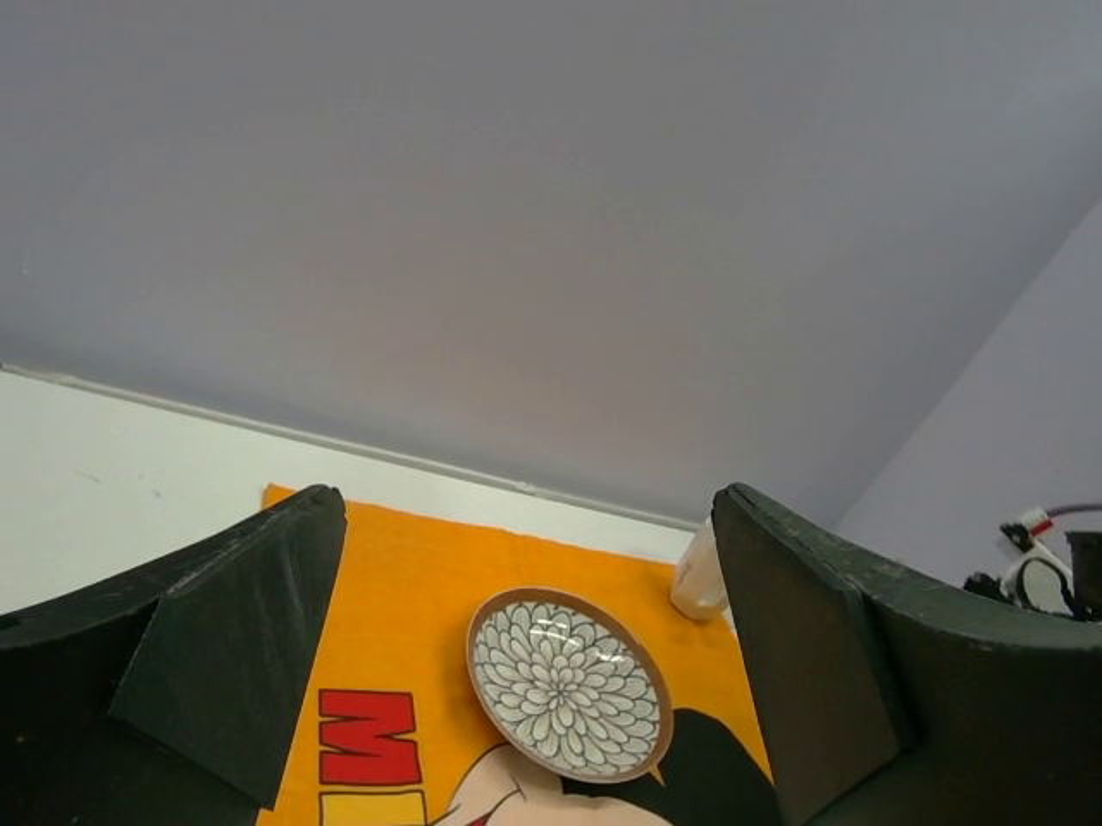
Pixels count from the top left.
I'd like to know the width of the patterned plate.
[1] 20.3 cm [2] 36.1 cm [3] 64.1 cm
1

